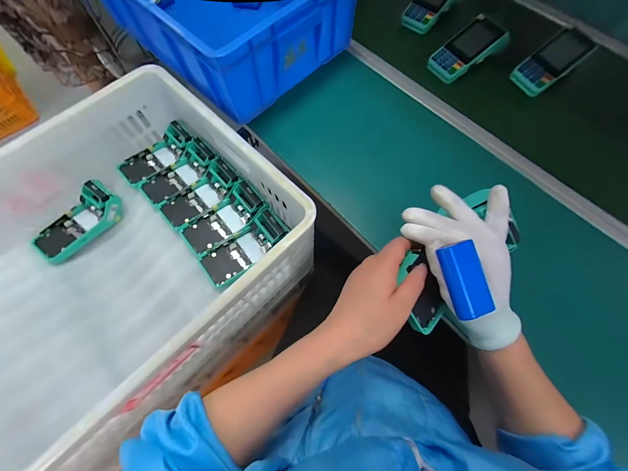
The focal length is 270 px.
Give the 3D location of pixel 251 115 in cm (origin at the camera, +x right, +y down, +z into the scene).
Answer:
(-12.4, -23.8, 53.4)

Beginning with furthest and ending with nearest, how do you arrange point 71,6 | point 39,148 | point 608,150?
point 71,6 > point 39,148 > point 608,150

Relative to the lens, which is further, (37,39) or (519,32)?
(37,39)

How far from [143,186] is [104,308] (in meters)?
0.255

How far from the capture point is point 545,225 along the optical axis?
537 millimetres

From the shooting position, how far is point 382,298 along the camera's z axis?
0.787 feet

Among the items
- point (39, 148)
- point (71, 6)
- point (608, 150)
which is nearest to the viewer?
point (608, 150)

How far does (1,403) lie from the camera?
432mm

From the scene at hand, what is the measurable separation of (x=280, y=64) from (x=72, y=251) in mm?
554

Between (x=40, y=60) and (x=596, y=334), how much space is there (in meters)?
2.086

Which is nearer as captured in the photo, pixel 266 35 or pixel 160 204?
pixel 266 35

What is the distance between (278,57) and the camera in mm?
483

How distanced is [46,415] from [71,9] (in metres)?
1.424

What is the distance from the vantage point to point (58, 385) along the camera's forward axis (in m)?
0.458

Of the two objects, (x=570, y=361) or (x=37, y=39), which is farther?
(x=37, y=39)

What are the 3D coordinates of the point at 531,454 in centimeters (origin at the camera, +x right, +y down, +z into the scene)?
(24.1, 24.2, 29.7)

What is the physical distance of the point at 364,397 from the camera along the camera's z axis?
351 mm

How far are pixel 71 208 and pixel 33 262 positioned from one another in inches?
4.91

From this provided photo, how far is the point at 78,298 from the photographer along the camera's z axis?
20.53 inches

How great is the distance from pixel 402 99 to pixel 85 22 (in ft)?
4.492

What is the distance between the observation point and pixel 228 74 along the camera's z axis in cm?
43.3

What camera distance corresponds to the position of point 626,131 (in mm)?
400

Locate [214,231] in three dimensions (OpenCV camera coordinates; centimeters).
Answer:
(-20.1, -0.9, 54.3)
